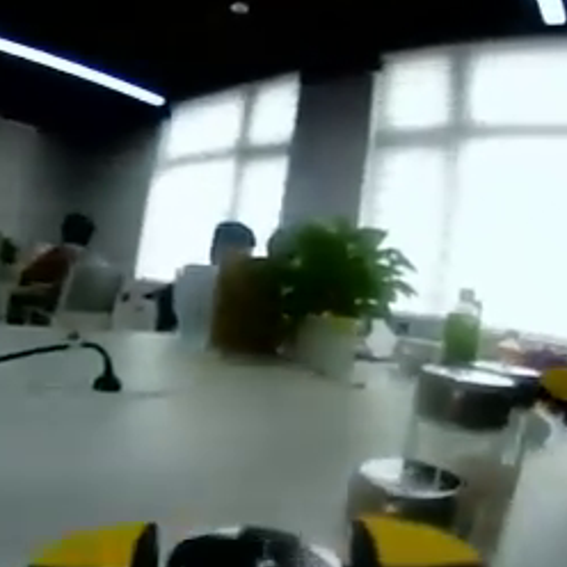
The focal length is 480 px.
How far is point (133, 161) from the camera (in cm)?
479.4
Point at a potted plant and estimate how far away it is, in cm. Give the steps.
Pixel: (339, 273)
Opposite edges: (291, 332), (373, 228)
Span in the image = √((373 - 291)² + (332 - 228)²) = 132 px
Physical span ≈ 32.3 cm
Distance from the camera = focal length · physical span / span in the image = 480 · 32.3 / 132 = 117.5 cm
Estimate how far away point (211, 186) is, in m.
3.985
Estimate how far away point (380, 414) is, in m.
0.695
